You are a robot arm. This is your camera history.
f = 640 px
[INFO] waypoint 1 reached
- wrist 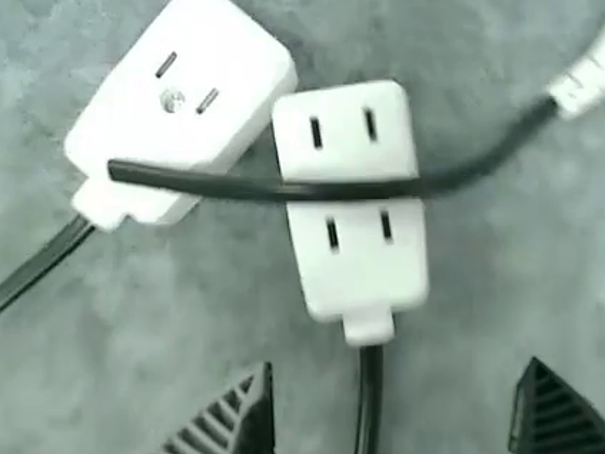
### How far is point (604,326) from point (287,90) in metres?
About 0.099 m.

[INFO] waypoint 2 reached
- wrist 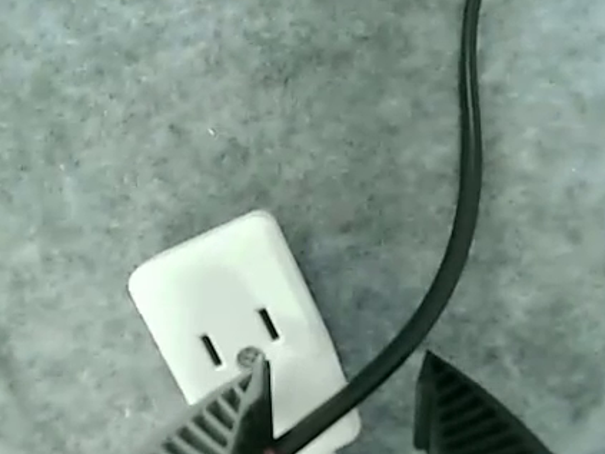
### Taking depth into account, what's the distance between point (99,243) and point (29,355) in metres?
About 0.029 m.

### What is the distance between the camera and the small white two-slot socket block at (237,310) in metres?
About 0.131 m.

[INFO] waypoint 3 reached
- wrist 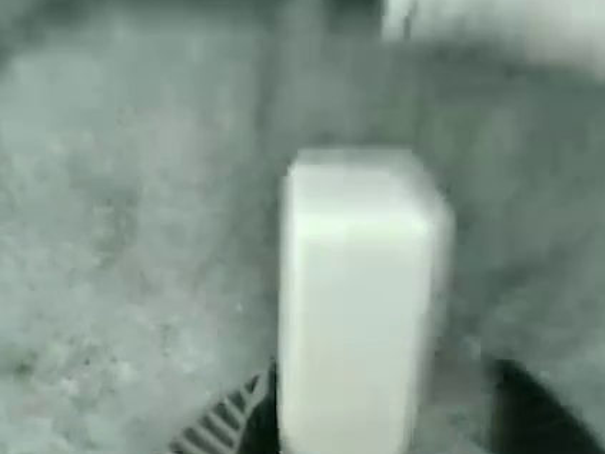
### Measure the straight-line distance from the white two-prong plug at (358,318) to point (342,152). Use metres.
About 0.030 m.

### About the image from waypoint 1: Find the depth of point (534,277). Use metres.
About 0.162 m.

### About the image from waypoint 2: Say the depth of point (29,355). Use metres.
About 0.146 m.

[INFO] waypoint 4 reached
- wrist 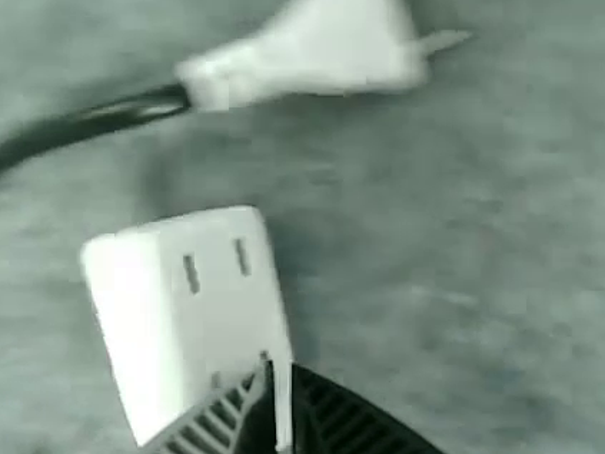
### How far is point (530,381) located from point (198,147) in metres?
About 0.090 m.

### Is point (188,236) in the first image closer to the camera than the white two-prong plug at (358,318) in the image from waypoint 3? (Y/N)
N.

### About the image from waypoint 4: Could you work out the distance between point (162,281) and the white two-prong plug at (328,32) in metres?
About 0.056 m.

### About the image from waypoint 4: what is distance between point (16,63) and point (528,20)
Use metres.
About 0.103 m.

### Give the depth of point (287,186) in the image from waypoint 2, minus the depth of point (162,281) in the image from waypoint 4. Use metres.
0.029 m.

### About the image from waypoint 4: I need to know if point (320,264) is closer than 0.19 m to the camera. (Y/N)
Y.

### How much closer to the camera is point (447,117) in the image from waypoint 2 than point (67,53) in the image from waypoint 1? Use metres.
0.023 m.

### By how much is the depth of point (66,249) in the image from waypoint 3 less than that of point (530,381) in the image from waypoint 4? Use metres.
0.029 m.

